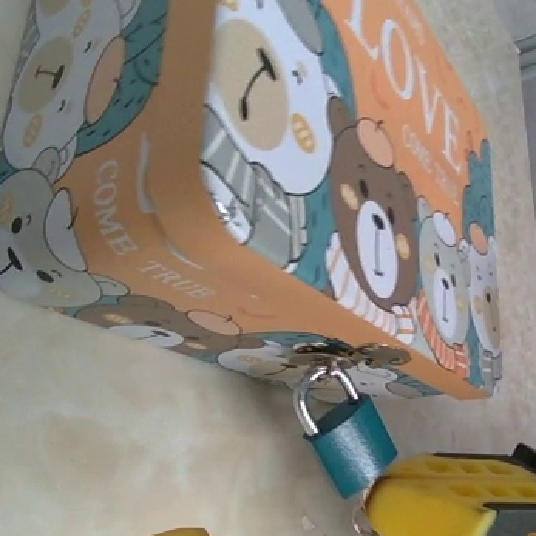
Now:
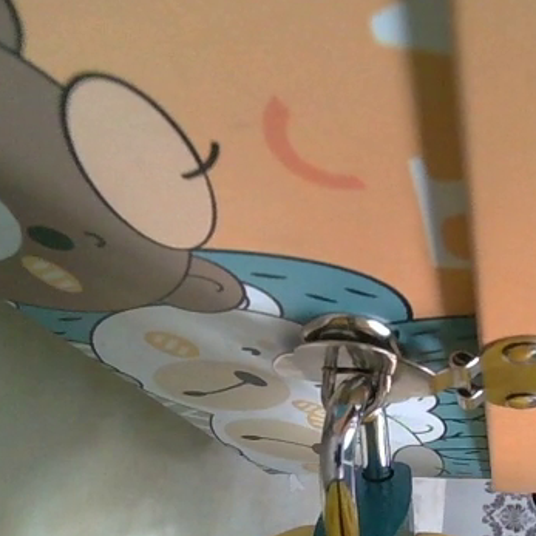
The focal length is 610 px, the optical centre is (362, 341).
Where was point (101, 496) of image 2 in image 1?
[216, 456]
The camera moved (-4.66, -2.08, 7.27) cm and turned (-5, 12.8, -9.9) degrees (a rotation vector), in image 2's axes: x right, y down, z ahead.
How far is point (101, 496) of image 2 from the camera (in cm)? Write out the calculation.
Match in image 1: (216, 456)
Lens distortion: small
Corrected for the turn = (216, 456) rotated by (5, -12.8, 9.9) degrees = (49, 368)
Parallax in y = 368 - 496 = -128 px
Pixels from centre = 368 - 341 = 27 px
Depth = (focal length * move down - pixels from centre * move ahead) / parallax = (610 * (-2.08) - 27 * 7.27) / (-128) = (-1268.8 - 196.29) / (-128) = -1465.09 / (-128) = 11.4 cm
